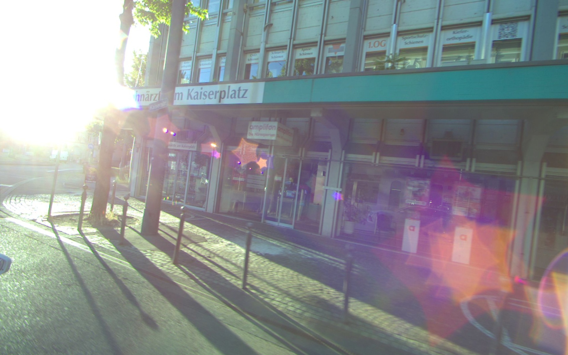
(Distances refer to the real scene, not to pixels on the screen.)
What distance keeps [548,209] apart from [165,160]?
941cm

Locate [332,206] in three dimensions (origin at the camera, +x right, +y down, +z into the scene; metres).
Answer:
(1.43, 0.60, 8.82)

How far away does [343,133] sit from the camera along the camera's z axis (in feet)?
28.6

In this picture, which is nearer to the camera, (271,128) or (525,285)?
(525,285)

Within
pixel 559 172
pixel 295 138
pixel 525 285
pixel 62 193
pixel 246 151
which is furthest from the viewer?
pixel 62 193

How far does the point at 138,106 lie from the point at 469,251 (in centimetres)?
1080

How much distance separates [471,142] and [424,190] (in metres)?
1.63

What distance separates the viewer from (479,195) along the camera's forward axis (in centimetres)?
752

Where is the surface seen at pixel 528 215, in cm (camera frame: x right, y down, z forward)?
(548, 65, 659)

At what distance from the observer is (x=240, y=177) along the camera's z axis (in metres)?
11.1

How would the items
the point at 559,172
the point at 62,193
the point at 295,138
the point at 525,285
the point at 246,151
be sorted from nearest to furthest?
the point at 525,285 → the point at 559,172 → the point at 295,138 → the point at 246,151 → the point at 62,193

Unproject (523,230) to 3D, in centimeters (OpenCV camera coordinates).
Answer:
(544, 100, 668)

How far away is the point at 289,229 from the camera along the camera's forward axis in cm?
961

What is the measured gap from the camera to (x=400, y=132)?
28.3 ft

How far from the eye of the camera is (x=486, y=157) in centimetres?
738

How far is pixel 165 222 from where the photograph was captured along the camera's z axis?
327 inches

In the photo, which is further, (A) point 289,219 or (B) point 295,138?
(A) point 289,219

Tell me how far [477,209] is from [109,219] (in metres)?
9.37

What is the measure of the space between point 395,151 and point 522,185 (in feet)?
9.86

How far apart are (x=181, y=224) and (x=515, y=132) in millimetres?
9088

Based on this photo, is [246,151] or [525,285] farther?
[246,151]

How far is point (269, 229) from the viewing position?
30.0ft

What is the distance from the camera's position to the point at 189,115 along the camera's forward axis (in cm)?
949
